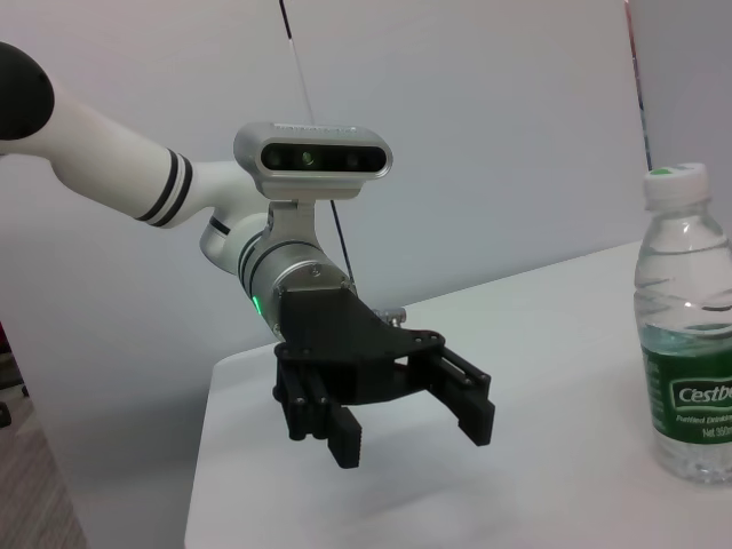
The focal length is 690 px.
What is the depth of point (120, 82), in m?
0.772
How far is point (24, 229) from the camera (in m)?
0.781
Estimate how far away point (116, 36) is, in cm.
76.0
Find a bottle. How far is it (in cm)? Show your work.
Position in the image: (689, 365)
Opposite edges: (682, 164), (682, 478)
Size in the image = 478 - 164 = 314 px
Physical size ≈ 18.0 cm
Distance from the camera = focal length * physical size / size in the image = 690 * 18.0 / 314 = 39.6 cm
